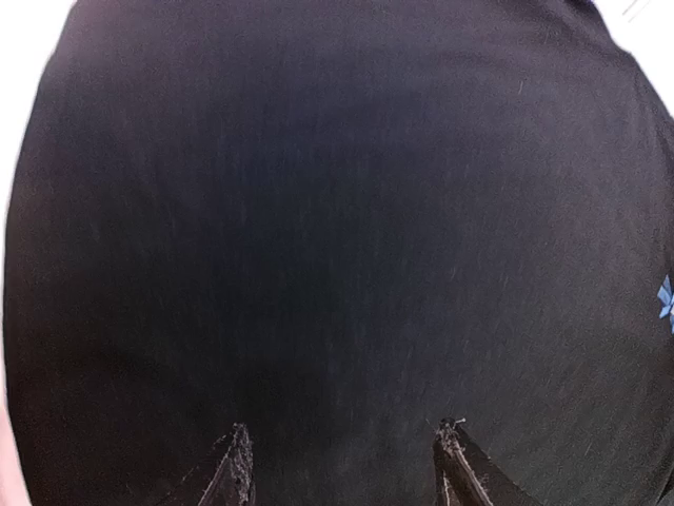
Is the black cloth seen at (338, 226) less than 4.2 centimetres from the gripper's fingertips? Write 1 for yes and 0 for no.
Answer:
0
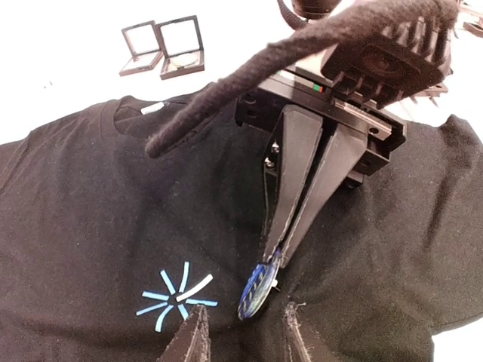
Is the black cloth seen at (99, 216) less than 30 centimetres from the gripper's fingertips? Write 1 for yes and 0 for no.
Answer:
1
